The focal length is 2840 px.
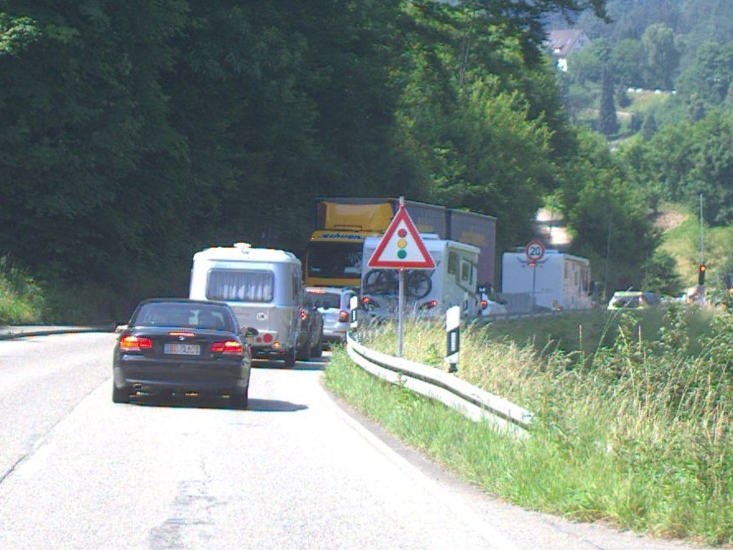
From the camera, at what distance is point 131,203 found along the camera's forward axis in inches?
2918

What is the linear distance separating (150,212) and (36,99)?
16.4 ft

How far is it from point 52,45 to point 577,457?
172 ft

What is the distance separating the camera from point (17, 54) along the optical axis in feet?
230

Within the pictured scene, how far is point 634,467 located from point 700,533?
1207 millimetres

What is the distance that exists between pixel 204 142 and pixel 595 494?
56.5 metres

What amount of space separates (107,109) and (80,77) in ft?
5.20

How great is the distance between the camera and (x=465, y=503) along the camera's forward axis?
66.5 feet

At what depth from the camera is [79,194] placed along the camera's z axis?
72074mm

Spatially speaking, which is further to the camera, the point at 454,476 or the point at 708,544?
the point at 454,476

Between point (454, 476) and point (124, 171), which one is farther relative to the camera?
point (124, 171)

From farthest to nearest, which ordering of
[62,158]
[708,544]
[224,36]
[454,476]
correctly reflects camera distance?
[224,36]
[62,158]
[454,476]
[708,544]

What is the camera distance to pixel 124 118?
2891 inches

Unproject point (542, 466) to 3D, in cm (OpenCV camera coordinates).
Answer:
(127, 137, 2048)

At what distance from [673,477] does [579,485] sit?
97 cm

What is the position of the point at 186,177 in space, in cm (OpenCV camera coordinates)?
(-486, -262, 7678)

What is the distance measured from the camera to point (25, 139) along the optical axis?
237ft

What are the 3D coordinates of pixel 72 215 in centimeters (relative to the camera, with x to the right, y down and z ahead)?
(-762, -152, 7331)

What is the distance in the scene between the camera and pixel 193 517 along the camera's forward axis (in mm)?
18406

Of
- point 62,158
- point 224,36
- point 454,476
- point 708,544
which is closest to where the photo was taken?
point 708,544

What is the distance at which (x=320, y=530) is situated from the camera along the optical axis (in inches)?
693

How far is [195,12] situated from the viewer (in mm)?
75590
